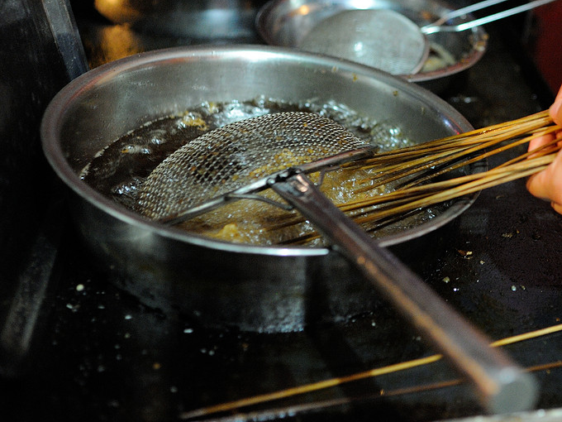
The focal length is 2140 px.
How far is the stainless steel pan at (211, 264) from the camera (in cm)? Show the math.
Edges: (40, 129), (469, 129)
Real size ≈ 22.2 cm
Size in pixels = 469 − 40 = 429 px
Depth = focal length × real size ÷ size in pixels = 2140 × 22.2 ÷ 429 = 110.7 cm
